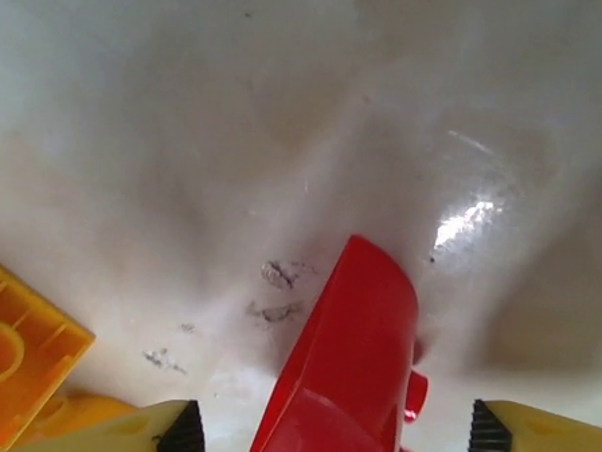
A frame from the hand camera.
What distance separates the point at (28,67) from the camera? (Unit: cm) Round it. About 9 cm.
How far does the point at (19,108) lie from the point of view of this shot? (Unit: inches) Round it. Approximately 4 in.
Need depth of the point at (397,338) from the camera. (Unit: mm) Around 83 mm.
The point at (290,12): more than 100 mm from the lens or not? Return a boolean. False
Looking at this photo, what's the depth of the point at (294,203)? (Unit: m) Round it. Roughly 0.09 m from the viewpoint.
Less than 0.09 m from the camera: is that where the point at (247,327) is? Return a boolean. False
